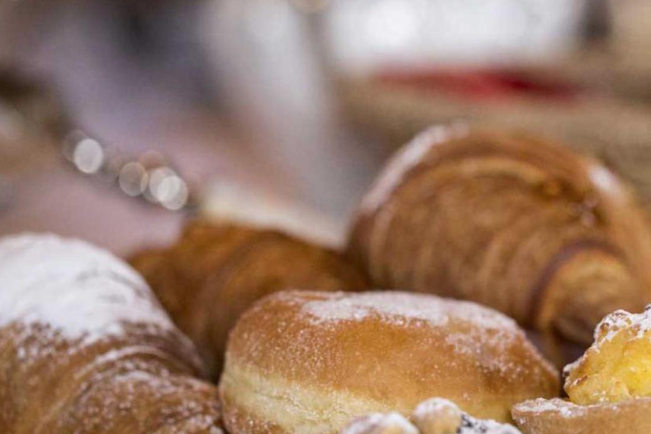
range to the sugar-glazed bun	50.5cm
measured depth of the spot at pixel [347, 5]	115.5cm
point-to-point distance the croissant seen at [510, 230]–the spot at pixel [347, 5]	58.4cm
est. distance the spot at pixel [632, 418] to the sugar-glazed bun seen at [368, 364]	7.1cm
